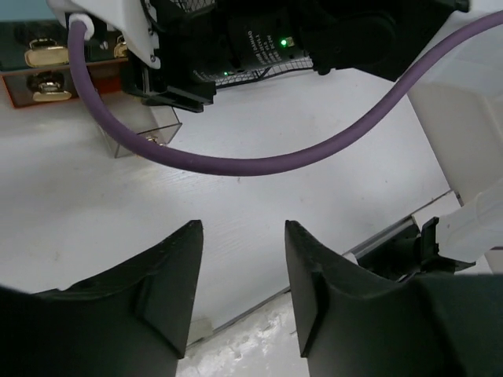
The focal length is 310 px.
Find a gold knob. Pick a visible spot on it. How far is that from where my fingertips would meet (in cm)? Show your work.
Where the fingertips would meet: pixel (241, 226), depth ≈ 14.9 cm
Gold knob: pixel (44, 53), depth ≈ 28.4 cm
Forward = object depth - fingertip depth = 28.4 - 14.9 = 13.5 cm
Right of the fingertips ≈ -18.9 cm
Down from the fingertips ≈ -14.7 cm
Total distance = sqrt(forward^2 + right^2 + down^2) = sqrt(13.5^2 + (-18.9)^2 + (-14.7)^2) = 27.5 cm
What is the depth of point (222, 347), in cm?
40.0
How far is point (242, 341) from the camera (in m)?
0.414
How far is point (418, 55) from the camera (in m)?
0.188
